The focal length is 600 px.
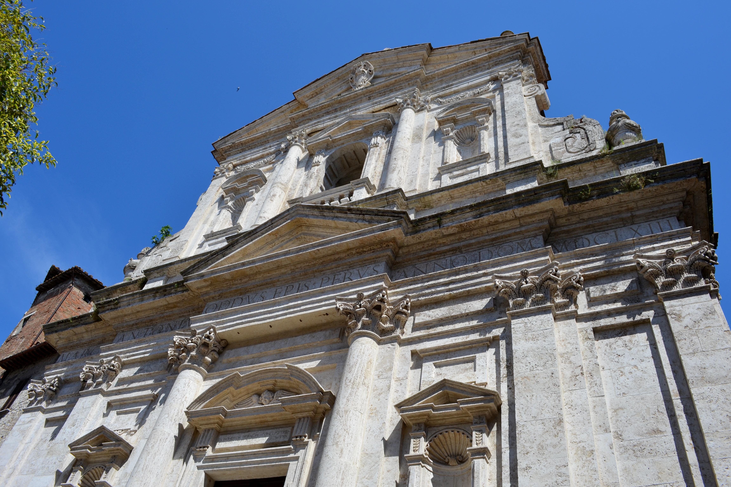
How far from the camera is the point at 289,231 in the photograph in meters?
12.7

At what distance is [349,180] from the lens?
17.8m

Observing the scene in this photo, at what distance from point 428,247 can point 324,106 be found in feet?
30.8

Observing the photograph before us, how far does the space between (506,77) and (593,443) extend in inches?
406

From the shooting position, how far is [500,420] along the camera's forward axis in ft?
25.9

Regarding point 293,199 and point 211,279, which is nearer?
point 211,279

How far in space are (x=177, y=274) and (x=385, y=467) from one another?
8.86m

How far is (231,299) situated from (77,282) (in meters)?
14.7

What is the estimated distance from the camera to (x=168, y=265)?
15.0 m

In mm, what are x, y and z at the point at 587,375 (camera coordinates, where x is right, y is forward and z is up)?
(2945, 7926, -1750)

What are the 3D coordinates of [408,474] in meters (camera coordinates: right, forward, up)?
(0.56, 7.84, -3.03)

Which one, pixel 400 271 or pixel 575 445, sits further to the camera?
pixel 400 271

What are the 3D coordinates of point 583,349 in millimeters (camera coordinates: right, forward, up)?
(2997, 8242, -1466)

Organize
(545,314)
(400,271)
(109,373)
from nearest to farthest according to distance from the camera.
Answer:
(545,314), (400,271), (109,373)

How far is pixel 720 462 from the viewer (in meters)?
6.41

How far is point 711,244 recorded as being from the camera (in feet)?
30.6

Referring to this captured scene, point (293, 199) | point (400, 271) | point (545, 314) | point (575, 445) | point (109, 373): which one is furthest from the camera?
point (293, 199)

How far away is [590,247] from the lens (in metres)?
9.32

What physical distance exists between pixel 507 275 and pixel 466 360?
1.51 m

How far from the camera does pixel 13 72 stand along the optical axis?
11352mm

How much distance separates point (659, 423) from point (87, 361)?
12.2m

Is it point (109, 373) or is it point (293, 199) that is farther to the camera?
point (293, 199)

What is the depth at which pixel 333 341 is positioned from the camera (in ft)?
34.7
